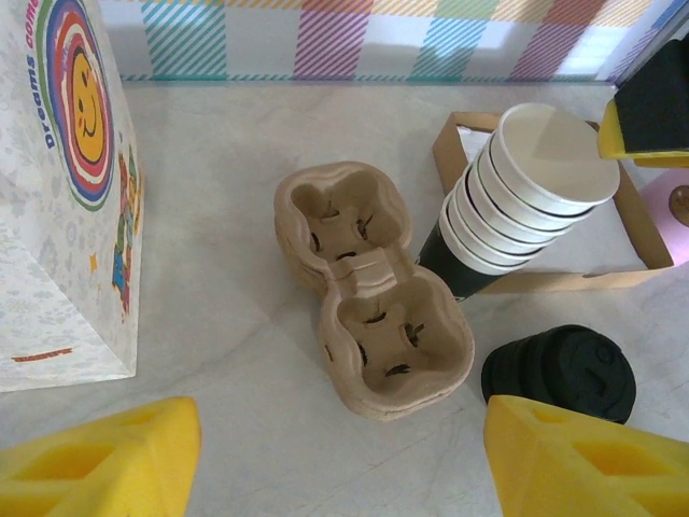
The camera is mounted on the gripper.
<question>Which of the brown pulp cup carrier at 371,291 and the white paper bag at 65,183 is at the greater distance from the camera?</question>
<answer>The brown pulp cup carrier.</answer>
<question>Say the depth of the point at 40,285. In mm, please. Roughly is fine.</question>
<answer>About 188 mm.</answer>
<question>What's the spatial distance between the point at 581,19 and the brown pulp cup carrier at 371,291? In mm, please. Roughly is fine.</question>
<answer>About 572 mm.</answer>
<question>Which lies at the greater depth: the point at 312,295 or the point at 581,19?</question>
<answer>The point at 581,19.</answer>
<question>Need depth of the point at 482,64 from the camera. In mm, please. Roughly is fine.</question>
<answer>About 635 mm.</answer>
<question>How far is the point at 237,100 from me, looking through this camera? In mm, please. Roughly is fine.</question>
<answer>About 511 mm.</answer>
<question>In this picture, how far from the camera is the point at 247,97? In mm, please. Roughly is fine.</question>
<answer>About 516 mm.</answer>
